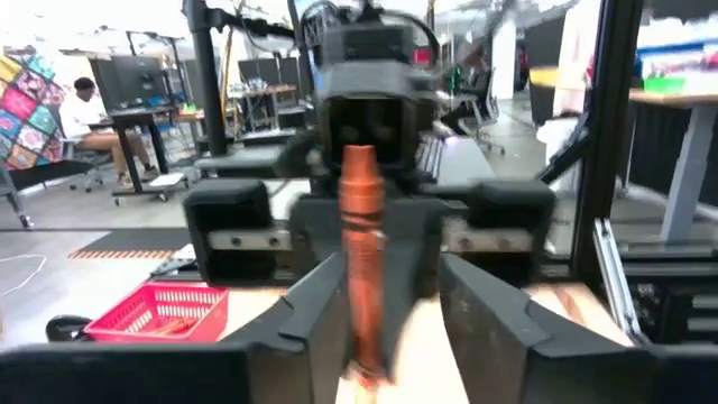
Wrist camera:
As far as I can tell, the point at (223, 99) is 992 millimetres from the camera.
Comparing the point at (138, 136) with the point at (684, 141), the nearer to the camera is the point at (684, 141).
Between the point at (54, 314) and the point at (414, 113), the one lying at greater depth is the point at (54, 314).
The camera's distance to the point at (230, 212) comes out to 187 millimetres.
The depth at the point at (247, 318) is 549 millimetres.
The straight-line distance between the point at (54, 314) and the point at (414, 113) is 2722 millimetres.
